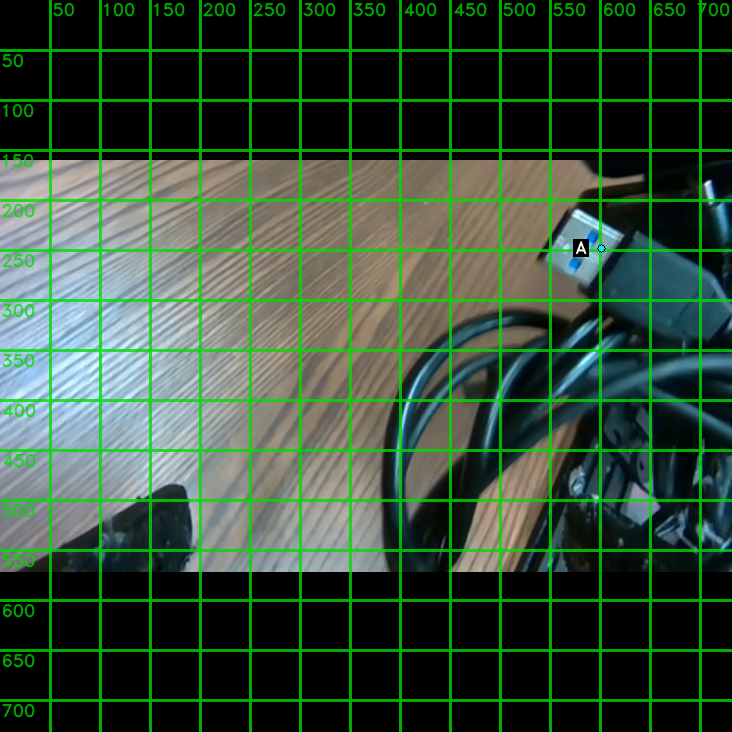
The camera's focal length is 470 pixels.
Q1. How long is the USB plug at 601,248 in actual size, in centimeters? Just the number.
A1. 5.0

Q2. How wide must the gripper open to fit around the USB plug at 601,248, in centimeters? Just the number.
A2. 2.0

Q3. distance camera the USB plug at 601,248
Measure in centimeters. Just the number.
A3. 12.0

